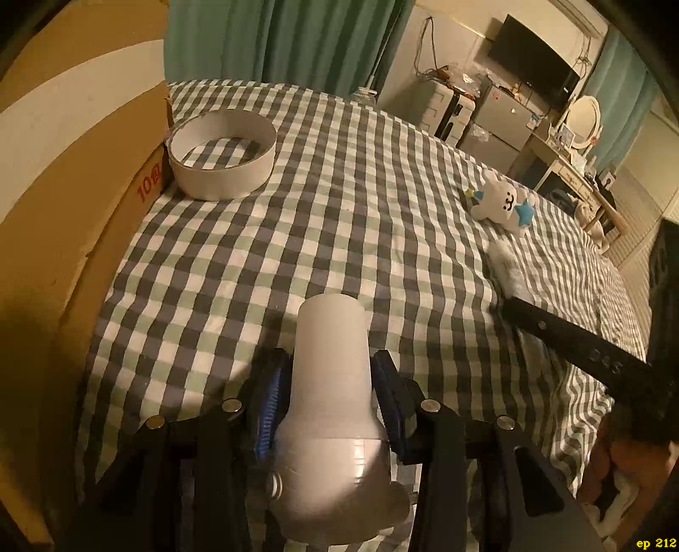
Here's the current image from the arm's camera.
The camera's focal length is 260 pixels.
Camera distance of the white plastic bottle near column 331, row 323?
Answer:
~104 millimeters
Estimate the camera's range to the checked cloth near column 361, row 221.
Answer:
~170 millimeters
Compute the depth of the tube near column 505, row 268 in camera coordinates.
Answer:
~170 millimeters
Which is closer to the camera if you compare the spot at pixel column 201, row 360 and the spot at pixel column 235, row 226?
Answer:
The spot at pixel column 201, row 360
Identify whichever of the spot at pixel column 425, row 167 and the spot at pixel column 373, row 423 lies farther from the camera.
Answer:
The spot at pixel column 425, row 167
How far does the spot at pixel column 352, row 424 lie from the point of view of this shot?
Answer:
~75 millimeters
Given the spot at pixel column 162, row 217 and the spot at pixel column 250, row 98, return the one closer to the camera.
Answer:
The spot at pixel column 162, row 217
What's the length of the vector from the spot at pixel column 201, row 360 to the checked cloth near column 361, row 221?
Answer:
~129 millimeters
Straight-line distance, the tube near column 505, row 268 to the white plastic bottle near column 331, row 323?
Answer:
~155 millimeters
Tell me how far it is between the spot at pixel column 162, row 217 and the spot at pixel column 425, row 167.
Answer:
~236 millimeters
